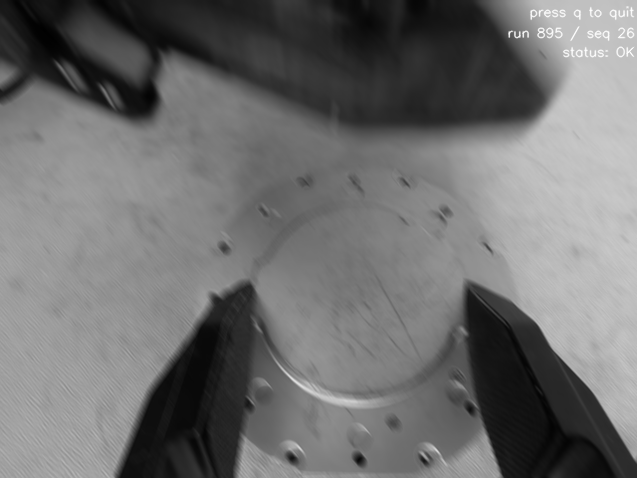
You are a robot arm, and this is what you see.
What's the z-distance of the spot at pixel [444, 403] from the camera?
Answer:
~9.4 cm
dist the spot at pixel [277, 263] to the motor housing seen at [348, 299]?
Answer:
~2.2 cm
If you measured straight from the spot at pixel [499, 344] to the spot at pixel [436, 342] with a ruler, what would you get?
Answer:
~2.0 cm
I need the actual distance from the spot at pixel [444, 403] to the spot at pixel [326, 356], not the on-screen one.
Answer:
~3.1 cm
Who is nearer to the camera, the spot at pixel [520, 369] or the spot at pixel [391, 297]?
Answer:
the spot at pixel [520, 369]
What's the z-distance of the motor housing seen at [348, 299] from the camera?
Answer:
~10.2 cm
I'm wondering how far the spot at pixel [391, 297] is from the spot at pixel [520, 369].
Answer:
~3.7 cm
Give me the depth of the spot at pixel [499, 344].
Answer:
~8.0 cm
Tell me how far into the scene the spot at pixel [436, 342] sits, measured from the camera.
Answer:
~9.8 cm
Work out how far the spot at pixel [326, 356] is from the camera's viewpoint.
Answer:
~9.7 cm
